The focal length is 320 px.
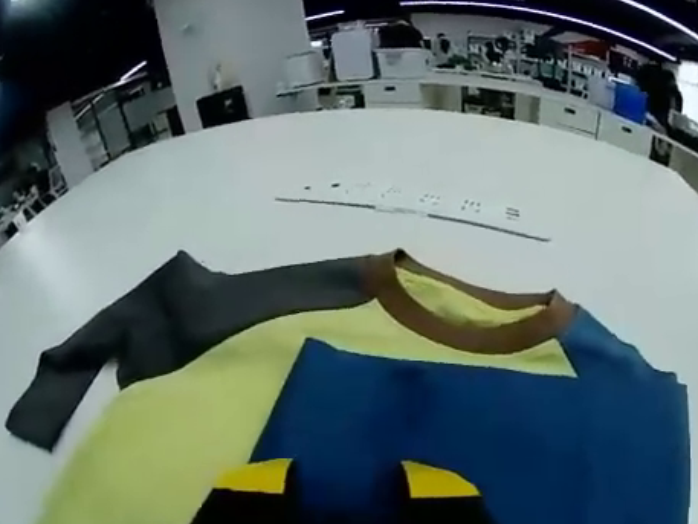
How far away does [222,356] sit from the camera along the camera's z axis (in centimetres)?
18.0

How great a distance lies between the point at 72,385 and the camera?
17.2 cm

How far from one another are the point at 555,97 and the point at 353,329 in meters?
2.188

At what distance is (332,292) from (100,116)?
235.46 inches

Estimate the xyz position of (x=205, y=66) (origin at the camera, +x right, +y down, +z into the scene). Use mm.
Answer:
(-1080, -1590, 2015)

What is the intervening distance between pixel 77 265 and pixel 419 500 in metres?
0.512

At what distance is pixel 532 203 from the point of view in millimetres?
313

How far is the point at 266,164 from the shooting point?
1.685 ft

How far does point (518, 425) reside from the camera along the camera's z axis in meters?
0.122

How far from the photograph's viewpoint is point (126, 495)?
0.105m

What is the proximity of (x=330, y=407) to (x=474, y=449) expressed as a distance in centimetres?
7.1

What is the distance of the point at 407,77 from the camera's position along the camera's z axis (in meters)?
1.828

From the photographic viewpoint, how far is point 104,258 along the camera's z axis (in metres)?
0.344

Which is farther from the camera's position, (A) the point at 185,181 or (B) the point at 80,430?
(A) the point at 185,181

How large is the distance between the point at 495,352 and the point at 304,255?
0.169 meters

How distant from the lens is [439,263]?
0.242 m

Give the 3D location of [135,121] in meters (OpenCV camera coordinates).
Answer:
(-3.477, -2.525, 4.164)

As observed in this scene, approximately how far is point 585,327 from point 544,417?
0.251 ft

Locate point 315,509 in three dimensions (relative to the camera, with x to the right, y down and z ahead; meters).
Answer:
(-0.013, 0.100, 0.103)

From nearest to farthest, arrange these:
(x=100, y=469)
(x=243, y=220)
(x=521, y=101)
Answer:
1. (x=100, y=469)
2. (x=243, y=220)
3. (x=521, y=101)

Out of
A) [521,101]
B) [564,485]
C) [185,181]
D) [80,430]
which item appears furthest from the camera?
[521,101]

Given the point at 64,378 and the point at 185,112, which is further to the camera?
the point at 185,112

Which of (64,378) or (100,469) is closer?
(100,469)
